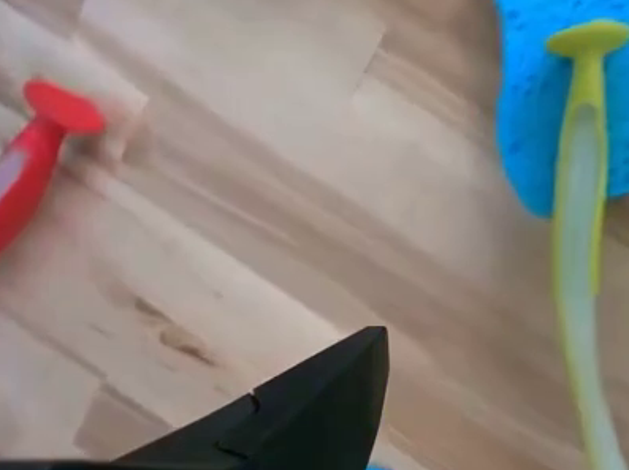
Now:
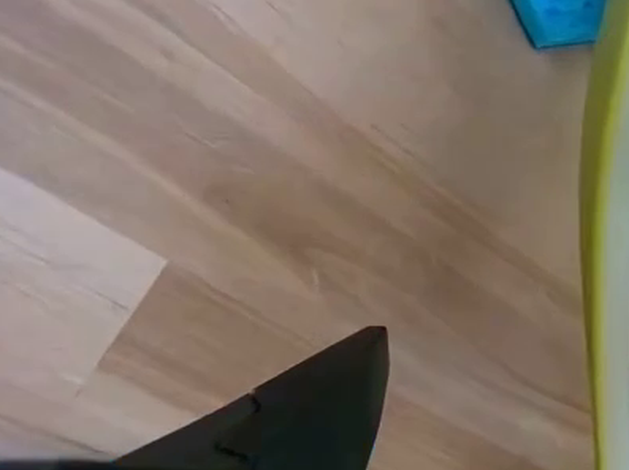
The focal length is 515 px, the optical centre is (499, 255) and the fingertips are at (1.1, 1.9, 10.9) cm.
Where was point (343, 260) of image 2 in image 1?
[441, 339]
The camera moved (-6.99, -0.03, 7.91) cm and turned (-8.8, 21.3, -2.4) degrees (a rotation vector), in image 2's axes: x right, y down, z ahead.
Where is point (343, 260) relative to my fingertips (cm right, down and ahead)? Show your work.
Same point in image 1: (441, 339)
Lens distortion: small
With the camera's turn undone = (441, 339) rotated by (8.8, -21.3, 2.4) degrees = (228, 256)
Disparity in x = 228 - 343 = -115 px
Pixels from centre = 228 - 499 = -271 px
Depth = (focal length · move right - pixels from centre · move ahead) / disparity = (515 · (-6.99) - (-271) · 7.91) / (-115) = (-3599.85 - (-2143.61)) / (-115) = -1456.24 / (-115) = 12.7 cm
Right of the camera = (x - centre x) · depth / focal length = (343 - 499) · 12.7 / 515 = -3.8 cm
Down from the camera = (y - centre y) · depth / focal length = (260 - 255) · 12.7 / 515 = 0.1 cm
Offset = (right, down, depth) - fingertips = (-3.8, 0.1, 12.7) - (1.1, 1.9, 10.9) = (-4.9, -1.8, 1.8) cm
Would the fingertips close on that exact spot? no
